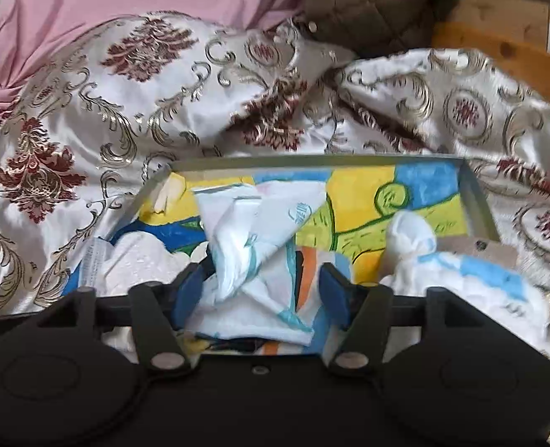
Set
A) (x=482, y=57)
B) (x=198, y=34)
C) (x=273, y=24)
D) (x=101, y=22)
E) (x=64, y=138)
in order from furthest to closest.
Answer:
(x=273, y=24) → (x=101, y=22) → (x=198, y=34) → (x=64, y=138) → (x=482, y=57)

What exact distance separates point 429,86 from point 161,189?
14.75 inches

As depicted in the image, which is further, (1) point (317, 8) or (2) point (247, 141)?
(1) point (317, 8)

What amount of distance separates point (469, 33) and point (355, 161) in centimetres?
32.1

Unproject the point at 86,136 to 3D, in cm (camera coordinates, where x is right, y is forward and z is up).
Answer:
(-26.5, 36.7, 11.9)

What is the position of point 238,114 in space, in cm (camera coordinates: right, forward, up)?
(-4.8, 39.2, 14.3)

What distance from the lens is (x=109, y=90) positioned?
1.258 ft

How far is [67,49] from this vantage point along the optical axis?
18.58 inches

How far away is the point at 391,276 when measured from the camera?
6.18 inches

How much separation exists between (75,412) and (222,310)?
98 mm

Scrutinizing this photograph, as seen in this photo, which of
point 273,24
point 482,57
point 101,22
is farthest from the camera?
point 273,24

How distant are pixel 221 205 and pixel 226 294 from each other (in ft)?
0.15

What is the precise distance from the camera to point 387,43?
0.47 meters

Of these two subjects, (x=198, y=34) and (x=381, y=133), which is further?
(x=198, y=34)

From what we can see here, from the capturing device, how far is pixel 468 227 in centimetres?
24.3

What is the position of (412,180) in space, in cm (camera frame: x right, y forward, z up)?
(13.9, 29.0, 4.2)

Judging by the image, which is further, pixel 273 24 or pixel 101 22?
pixel 273 24

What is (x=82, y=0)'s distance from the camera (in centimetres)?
54.8

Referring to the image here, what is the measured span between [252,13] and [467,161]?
71.5 cm

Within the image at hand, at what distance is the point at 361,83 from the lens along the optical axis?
449 mm

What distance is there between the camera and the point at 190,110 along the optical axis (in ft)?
1.27

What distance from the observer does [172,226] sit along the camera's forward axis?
1.099 feet

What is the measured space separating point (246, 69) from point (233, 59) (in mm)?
30
